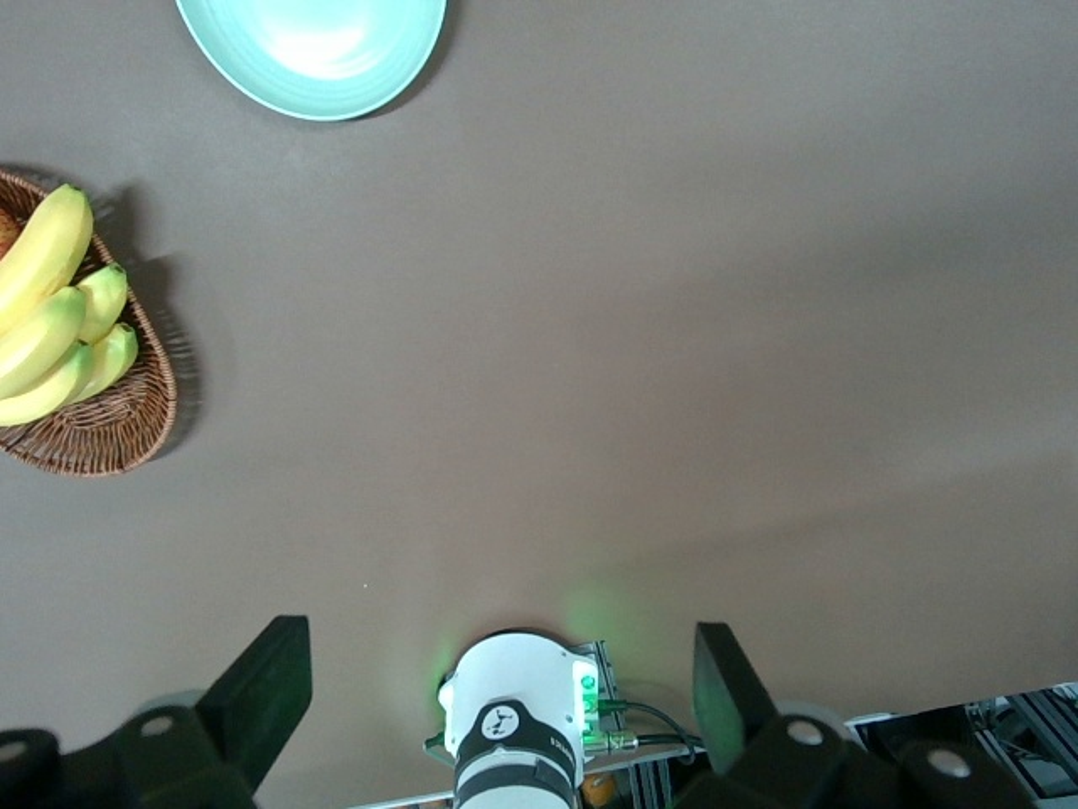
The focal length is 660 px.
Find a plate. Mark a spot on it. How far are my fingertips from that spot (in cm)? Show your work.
Where the fingertips would meet: at (503, 658), depth ≈ 16.4 cm
Plate: at (315, 59), depth ≈ 49.9 cm
Forward = object depth − fingertip depth = 49.9 − 16.4 = 33.5 cm
Right of the fingertips ≈ -16.6 cm
Down from the fingertips ≈ -33.3 cm
Straight-line distance = √(forward² + right² + down²) = √(33.5² + (-16.6)² + (-33.3)²) = 50.1 cm
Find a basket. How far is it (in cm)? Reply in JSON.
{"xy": [98, 437], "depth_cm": 61.8}
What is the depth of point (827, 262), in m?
0.57
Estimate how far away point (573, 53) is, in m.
0.51
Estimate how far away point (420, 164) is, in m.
0.54
